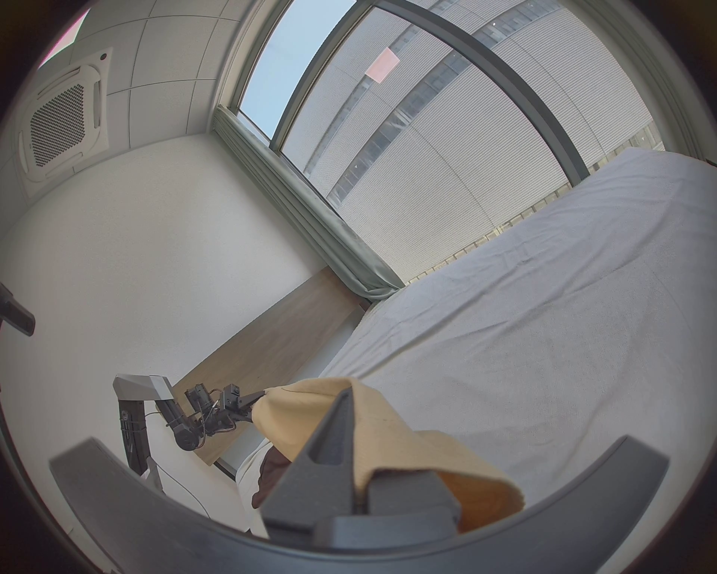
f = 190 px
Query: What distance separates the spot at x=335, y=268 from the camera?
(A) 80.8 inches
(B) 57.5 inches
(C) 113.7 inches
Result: (B) 57.5 inches
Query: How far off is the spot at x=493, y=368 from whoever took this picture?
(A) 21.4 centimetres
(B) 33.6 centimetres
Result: (B) 33.6 centimetres
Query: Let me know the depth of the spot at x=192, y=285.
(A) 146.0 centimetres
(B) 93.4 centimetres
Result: (B) 93.4 centimetres
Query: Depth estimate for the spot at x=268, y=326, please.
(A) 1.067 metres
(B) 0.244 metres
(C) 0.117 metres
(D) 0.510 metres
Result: (A) 1.067 metres
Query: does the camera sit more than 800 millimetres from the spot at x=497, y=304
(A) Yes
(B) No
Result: (B) No
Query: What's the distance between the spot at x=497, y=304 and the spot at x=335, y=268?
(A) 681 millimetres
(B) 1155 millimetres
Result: (B) 1155 millimetres
